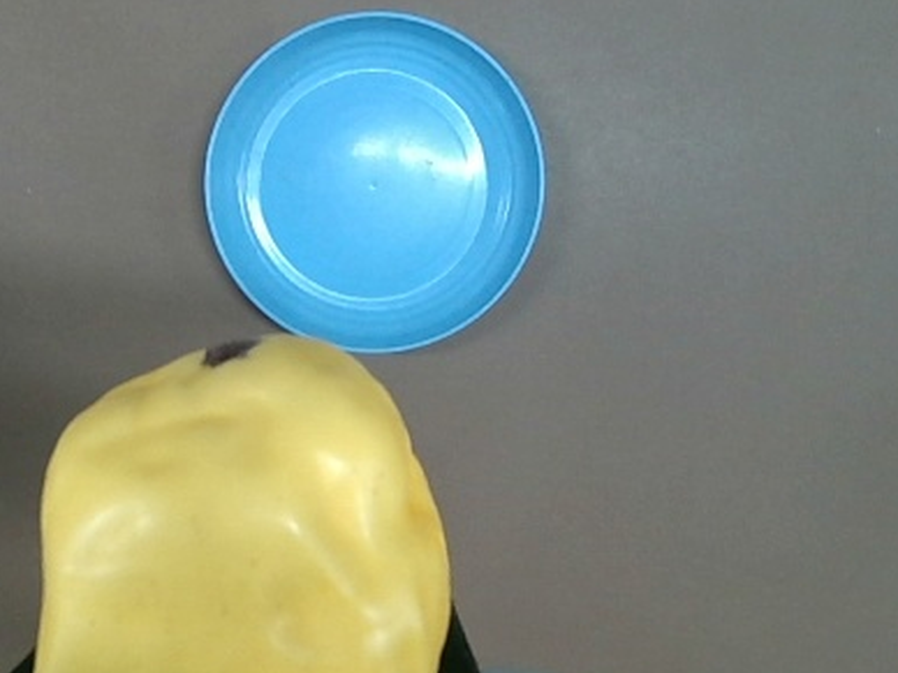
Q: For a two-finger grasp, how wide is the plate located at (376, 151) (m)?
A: Roughly 0.199 metres.
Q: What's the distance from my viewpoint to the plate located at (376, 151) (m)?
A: It's about 0.535 metres away.
